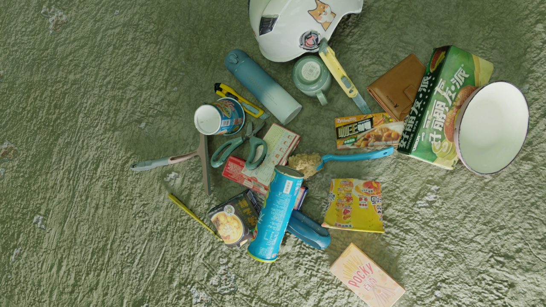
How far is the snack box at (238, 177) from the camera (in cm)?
95.2
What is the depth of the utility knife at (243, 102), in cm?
98.8
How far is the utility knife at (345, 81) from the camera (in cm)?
86.8
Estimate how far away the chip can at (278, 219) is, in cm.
87.6
